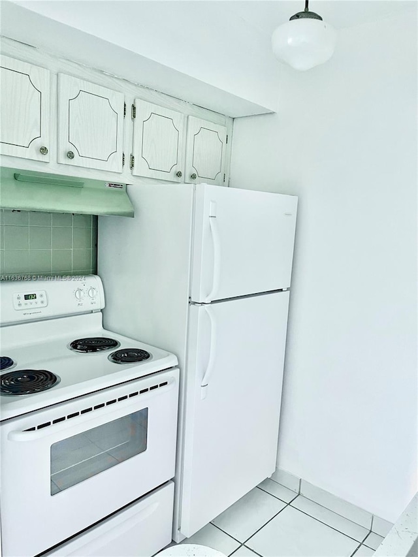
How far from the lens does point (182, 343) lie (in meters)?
1.94

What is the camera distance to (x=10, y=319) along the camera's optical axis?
1915 millimetres

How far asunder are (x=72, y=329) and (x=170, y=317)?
0.54 metres

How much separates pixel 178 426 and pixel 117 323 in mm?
622

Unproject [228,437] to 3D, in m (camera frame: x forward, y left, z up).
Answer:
(2.12, -0.09, -0.78)

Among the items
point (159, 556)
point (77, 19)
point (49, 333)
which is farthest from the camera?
point (49, 333)

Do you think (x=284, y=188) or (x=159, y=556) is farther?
(x=284, y=188)

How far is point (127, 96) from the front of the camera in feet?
6.63

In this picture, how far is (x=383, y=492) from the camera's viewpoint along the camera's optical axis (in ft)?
7.14

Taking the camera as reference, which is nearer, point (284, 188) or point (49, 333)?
point (49, 333)

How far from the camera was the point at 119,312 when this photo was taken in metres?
2.25

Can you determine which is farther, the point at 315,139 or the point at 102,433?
the point at 315,139

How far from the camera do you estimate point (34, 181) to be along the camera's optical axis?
1.73 m

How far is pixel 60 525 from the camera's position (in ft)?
5.01

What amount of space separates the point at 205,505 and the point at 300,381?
2.75ft

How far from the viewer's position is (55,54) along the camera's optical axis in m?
1.73

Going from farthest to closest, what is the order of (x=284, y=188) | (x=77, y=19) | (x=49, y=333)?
(x=284, y=188), (x=49, y=333), (x=77, y=19)

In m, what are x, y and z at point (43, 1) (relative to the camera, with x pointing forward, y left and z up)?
(1.43, 0.55, 0.91)

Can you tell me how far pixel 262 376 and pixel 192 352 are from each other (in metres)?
0.56

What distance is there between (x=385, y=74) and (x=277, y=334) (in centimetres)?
139

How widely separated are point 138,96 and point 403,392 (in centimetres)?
191

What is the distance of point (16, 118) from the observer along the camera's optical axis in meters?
1.63

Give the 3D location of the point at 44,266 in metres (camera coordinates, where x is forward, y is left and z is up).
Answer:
(2.14, 0.81, 0.06)
